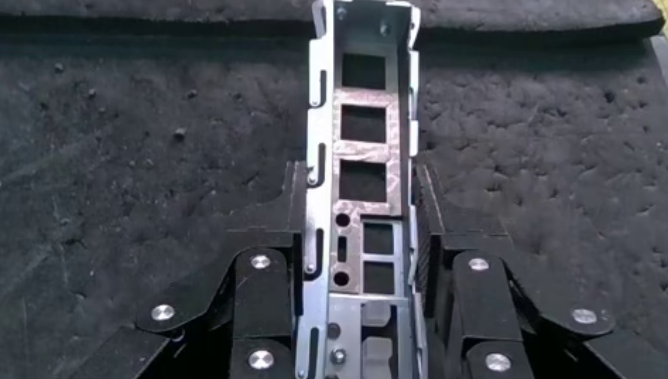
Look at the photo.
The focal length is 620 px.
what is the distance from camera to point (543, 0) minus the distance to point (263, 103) 1.3 in more distance.
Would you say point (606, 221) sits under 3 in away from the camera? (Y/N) N
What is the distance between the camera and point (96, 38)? Approximately 7.9 in.
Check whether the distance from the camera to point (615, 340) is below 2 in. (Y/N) N
